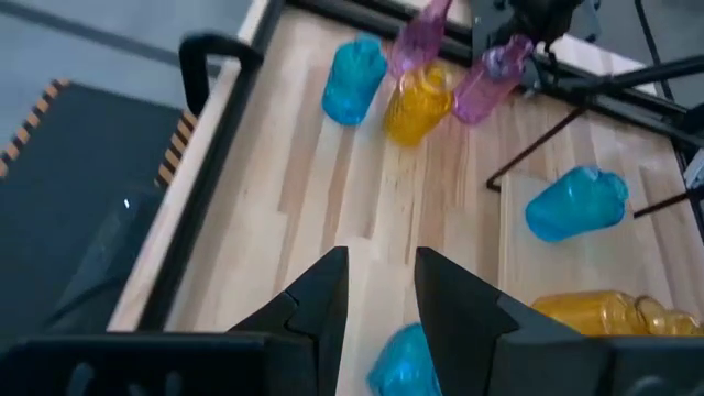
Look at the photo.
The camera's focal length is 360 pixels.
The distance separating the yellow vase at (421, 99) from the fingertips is 13.3 in.
